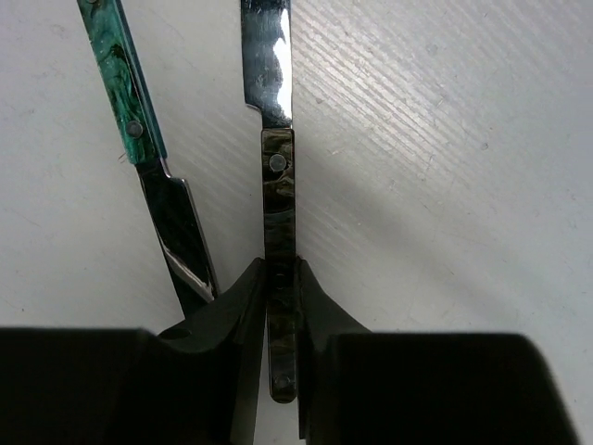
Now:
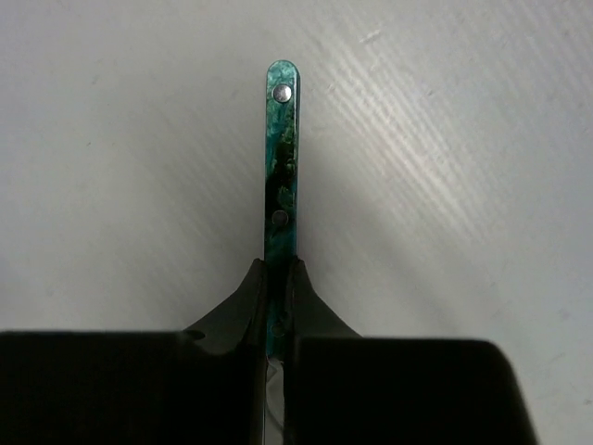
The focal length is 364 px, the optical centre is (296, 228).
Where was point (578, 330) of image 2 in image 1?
[453, 58]
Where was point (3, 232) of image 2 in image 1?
out of view
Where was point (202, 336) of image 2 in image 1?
on the gripper
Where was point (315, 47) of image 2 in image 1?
out of view
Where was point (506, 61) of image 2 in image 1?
out of view
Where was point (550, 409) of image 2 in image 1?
[449, 162]
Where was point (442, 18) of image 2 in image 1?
out of view
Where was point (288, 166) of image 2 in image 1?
moved
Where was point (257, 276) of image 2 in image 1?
on the gripper
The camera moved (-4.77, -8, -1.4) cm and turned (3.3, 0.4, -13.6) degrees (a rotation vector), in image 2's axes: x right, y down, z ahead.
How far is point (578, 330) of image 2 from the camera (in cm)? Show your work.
In image 1: (453, 58)
Lens distortion: small
Without the rotation = (453, 58) rotated by (-3.3, -0.4, 13.6) degrees = (479, 123)
Disparity in y = 123 - 330 = -207 px
Pixels from centre = 123 - 228 = -105 px
Depth = (focal length × move down - pixels from centre × move ahead) / disparity = (364 × (-8) - (-105) × (-1.4)) / (-207) = (-2912 - 147) / (-207) = -3059 / (-207) = 14.8 cm
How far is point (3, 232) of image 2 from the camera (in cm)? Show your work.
In image 1: out of view, so can't triangulate
Depth ≈ 15.6 cm
